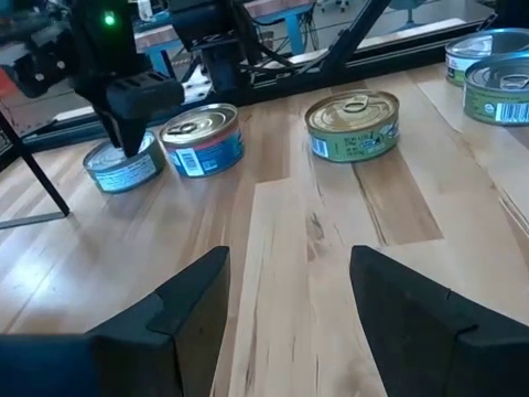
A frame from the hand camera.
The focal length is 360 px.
Camera view: the green-labelled tin at (352,119) left or right of the gripper? -> Right, that's it.
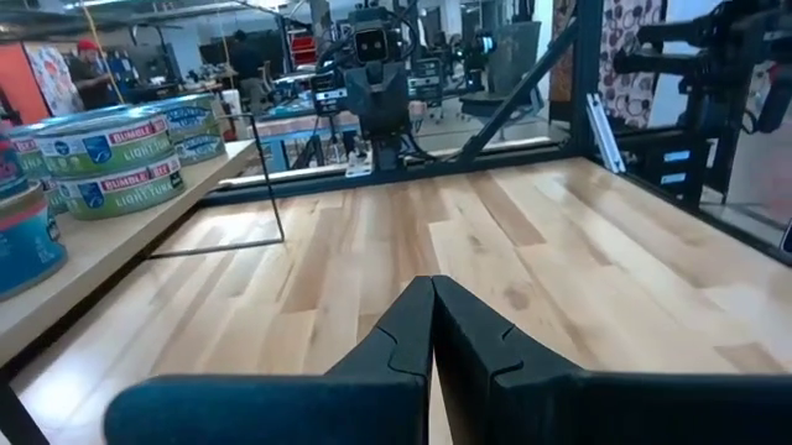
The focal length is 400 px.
Camera view: the can at (31,249) left or right of the gripper? -> Left, that's it.
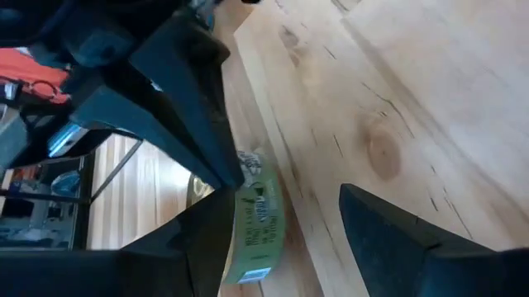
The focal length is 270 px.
Camera view: the green-labelled tin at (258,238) left or right of the gripper? -> Left, that's it.
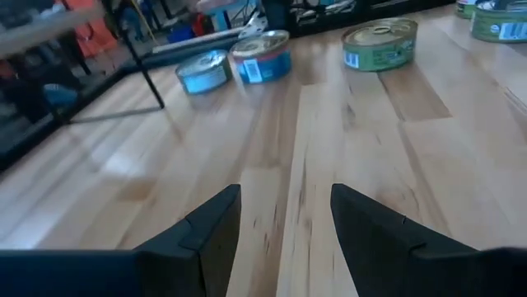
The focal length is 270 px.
Camera view: the silver-lidded tin at (203,73) left or right of the gripper? -> Left, that's it.
